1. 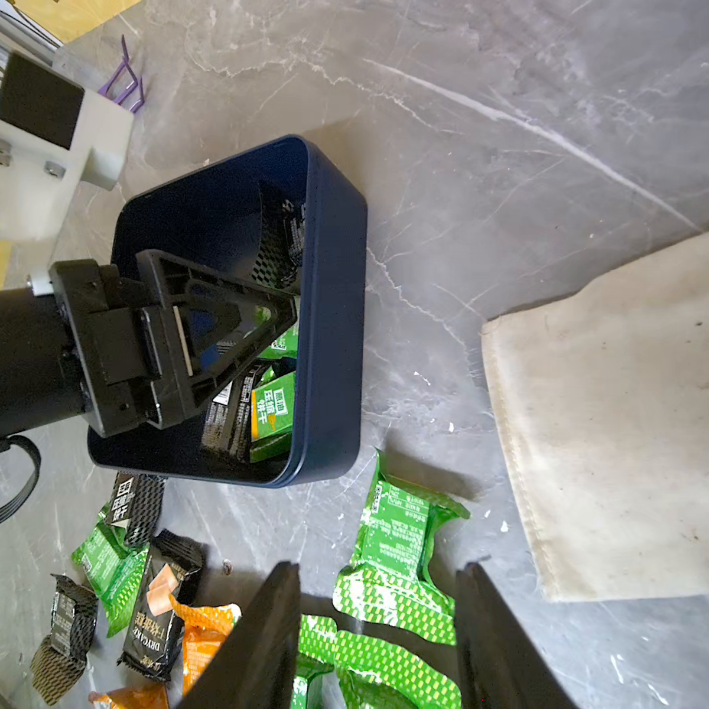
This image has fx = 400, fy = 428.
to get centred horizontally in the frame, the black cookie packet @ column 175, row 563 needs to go right.
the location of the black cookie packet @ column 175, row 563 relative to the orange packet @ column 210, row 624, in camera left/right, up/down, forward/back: 0.038 m to the left, 0.022 m up and 0.031 m forward
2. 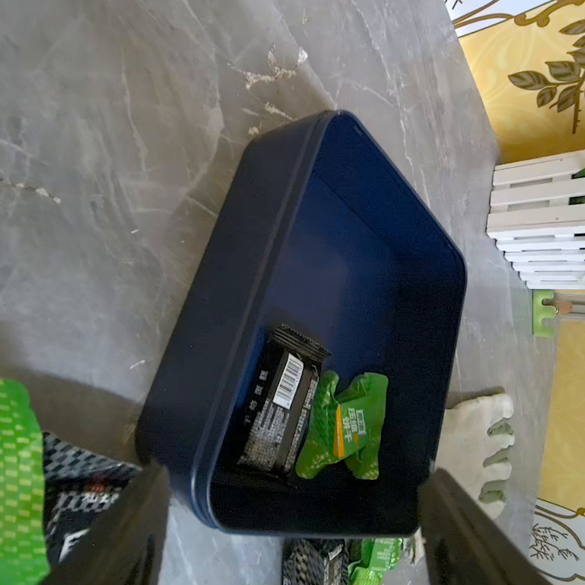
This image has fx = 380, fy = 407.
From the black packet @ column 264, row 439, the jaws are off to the right as seen in the photo.
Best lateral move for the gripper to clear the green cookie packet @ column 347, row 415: left.
